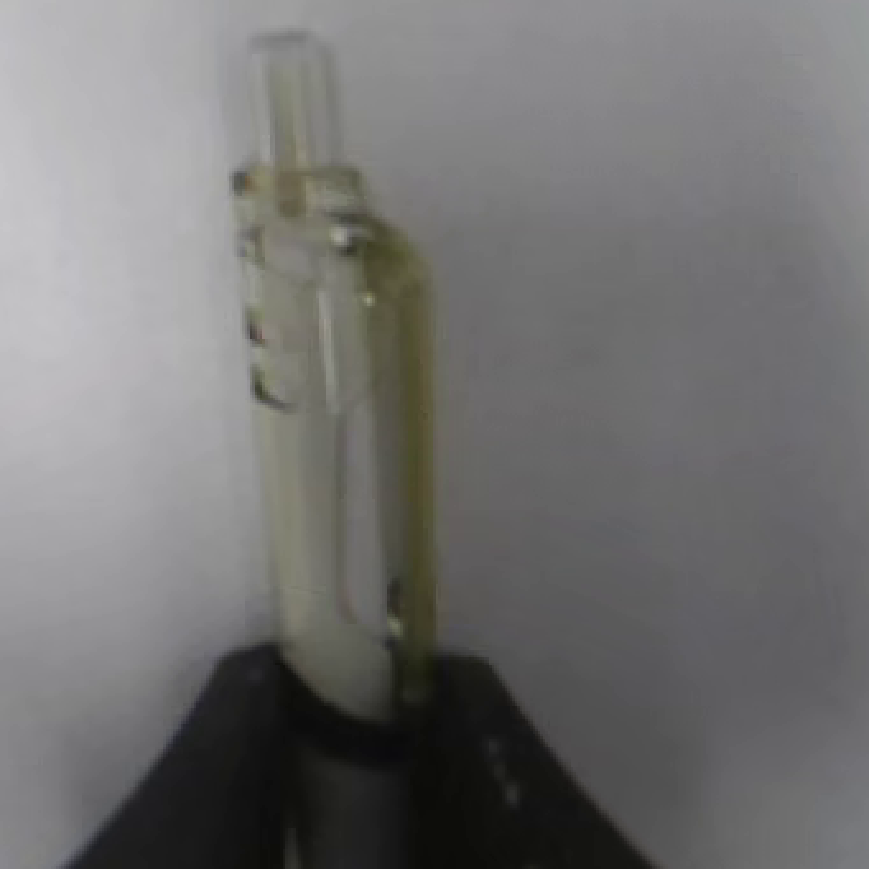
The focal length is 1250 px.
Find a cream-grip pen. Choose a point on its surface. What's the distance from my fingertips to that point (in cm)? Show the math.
Where the fingertips would meet: at (349, 744), depth ≈ 12.0 cm
Cream-grip pen: at (340, 332), depth ≈ 9.7 cm
Forward = object depth - fingertip depth = 9.7 - 12.0 = -2.3 cm
Right of the fingertips ≈ -0.1 cm
Down from the fingertips ≈ -3.8 cm
Distance = sqrt(forward^2 + right^2 + down^2) = sqrt((-2.3)^2 + (-0.1)^2 + (-3.8)^2) = 4.4 cm
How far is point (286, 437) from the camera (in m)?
0.100
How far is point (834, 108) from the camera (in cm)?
9.9
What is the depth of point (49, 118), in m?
0.100
